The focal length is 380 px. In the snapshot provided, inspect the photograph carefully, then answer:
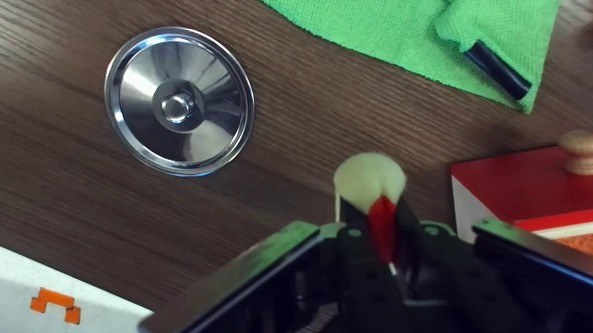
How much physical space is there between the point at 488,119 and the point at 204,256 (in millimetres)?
228

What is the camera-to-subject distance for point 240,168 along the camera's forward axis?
27.3cm

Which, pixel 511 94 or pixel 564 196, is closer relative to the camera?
pixel 564 196

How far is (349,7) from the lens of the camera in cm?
23.4

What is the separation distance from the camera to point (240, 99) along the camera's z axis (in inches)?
10.04

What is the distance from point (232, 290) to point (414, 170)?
7.78 inches

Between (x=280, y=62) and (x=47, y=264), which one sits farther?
(x=47, y=264)

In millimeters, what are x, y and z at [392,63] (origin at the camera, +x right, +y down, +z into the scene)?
(61, -65, 241)

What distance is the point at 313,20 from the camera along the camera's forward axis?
0.779 ft

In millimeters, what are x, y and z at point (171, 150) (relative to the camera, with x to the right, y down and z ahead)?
(-87, -11, 270)

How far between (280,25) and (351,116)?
73mm

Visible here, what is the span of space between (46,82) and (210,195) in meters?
0.131

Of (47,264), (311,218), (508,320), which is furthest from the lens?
(47,264)

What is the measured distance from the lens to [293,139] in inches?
10.36

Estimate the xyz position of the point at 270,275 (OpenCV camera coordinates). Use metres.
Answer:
(-0.007, 0.029, 0.101)

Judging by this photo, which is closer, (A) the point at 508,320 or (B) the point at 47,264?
(A) the point at 508,320

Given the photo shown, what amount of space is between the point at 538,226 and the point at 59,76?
0.975 feet

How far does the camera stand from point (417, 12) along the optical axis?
0.232 m

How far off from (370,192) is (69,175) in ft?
0.773

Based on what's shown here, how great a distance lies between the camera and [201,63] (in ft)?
0.816

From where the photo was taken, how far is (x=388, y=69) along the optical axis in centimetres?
24.3

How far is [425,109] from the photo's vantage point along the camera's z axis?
0.818 feet

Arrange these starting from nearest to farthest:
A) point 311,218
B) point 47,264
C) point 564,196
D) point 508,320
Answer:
1. point 508,320
2. point 564,196
3. point 311,218
4. point 47,264
